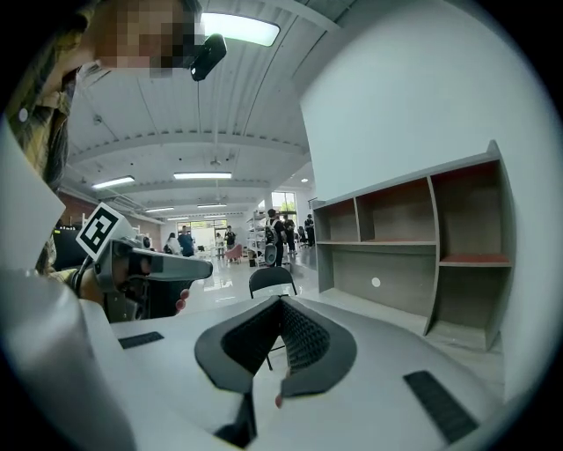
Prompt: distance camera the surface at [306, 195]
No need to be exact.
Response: 4.2 metres

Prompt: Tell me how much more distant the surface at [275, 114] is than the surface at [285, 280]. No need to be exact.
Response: 0.4 metres

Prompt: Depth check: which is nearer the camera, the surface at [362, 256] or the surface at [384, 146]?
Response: the surface at [384, 146]

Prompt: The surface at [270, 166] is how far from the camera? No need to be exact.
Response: 3.2 metres

